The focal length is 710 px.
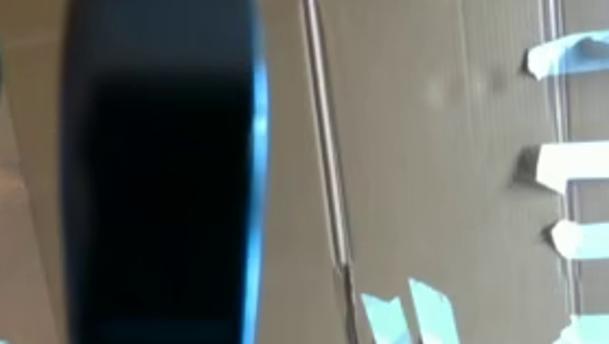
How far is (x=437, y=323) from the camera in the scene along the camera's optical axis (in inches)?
42.48

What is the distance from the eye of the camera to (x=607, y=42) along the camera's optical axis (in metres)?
1.028

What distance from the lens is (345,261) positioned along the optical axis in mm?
1051

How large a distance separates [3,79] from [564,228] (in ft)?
2.676

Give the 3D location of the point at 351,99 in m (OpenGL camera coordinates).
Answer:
(0.059, 0.099, -1.013)

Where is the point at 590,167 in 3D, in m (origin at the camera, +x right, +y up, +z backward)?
(0.377, 0.005, -1.055)

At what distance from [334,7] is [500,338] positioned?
53.0 centimetres

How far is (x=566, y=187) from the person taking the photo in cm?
105.8

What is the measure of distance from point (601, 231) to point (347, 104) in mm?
393

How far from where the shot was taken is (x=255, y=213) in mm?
52

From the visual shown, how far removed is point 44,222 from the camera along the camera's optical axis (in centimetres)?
100.7

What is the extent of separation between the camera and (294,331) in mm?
1064

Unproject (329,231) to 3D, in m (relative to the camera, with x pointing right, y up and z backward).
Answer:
(0.031, -0.085, -1.041)

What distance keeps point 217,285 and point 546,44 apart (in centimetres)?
103.4

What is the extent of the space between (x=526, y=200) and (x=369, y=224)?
215 mm

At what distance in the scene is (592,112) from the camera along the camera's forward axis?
104.2 cm

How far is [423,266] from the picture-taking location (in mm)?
1061

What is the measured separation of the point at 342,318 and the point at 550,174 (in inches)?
13.67
